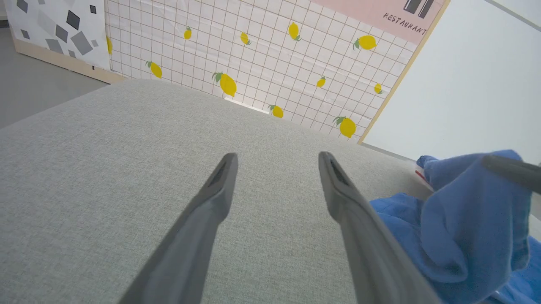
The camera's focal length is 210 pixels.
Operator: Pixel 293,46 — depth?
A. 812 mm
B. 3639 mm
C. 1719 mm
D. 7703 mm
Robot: A. 812 mm
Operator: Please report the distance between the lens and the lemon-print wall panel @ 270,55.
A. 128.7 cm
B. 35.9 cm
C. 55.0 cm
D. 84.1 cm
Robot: D. 84.1 cm
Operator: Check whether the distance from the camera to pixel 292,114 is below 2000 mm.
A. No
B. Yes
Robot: B. Yes
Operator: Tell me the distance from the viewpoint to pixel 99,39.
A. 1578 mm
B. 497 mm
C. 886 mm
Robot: C. 886 mm
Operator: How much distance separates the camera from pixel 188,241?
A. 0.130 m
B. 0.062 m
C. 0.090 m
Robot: B. 0.062 m
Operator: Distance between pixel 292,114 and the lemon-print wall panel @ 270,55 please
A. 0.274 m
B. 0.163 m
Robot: A. 0.274 m
